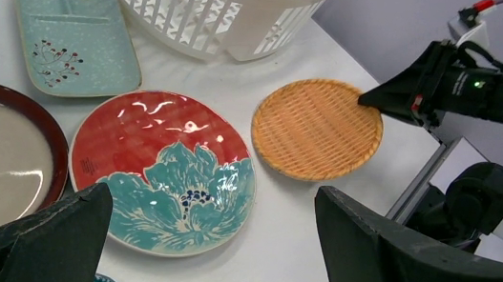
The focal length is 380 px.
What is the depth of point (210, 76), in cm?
56.8
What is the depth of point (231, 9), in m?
0.506
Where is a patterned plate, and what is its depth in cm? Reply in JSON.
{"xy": [176, 166], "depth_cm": 45.2}
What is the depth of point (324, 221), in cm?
13.4
